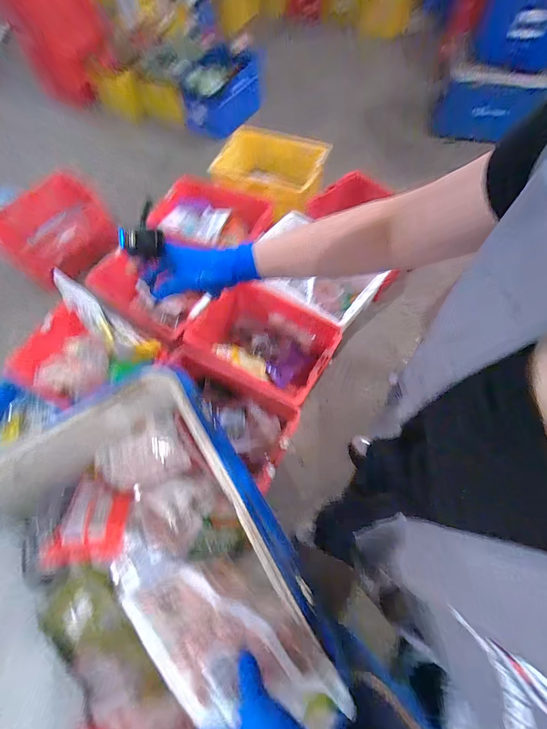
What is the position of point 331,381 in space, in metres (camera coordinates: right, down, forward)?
(0.287, 0.086, 1.525)

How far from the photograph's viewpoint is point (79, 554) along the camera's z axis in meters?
0.60

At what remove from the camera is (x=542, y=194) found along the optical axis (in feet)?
0.63

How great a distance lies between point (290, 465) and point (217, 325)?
738mm

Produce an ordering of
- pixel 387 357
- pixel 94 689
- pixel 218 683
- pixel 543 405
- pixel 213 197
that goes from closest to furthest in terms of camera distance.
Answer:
pixel 543 405 → pixel 218 683 → pixel 94 689 → pixel 387 357 → pixel 213 197

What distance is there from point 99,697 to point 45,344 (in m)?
1.35

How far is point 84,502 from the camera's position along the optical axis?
2.126 feet

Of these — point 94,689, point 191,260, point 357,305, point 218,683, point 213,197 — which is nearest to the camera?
point 218,683

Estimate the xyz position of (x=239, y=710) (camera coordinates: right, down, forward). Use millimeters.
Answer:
(-35, 353, 314)

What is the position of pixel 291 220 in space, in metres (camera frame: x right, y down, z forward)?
(0.096, -0.772, 1.640)

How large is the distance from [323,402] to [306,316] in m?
0.42

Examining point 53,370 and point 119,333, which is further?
point 53,370

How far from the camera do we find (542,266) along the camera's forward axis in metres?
0.19

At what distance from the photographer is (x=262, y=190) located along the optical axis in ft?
5.55

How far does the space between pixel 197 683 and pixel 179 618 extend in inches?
4.88

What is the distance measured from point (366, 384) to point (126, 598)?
4.170 ft

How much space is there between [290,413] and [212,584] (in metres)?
0.89

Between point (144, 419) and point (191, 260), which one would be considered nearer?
point (191, 260)

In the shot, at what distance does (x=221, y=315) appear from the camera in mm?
1479

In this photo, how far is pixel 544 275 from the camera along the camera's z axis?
187mm

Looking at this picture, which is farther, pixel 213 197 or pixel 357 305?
pixel 213 197

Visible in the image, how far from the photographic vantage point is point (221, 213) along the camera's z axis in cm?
173.7

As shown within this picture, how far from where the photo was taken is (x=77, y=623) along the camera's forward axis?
56.7 cm
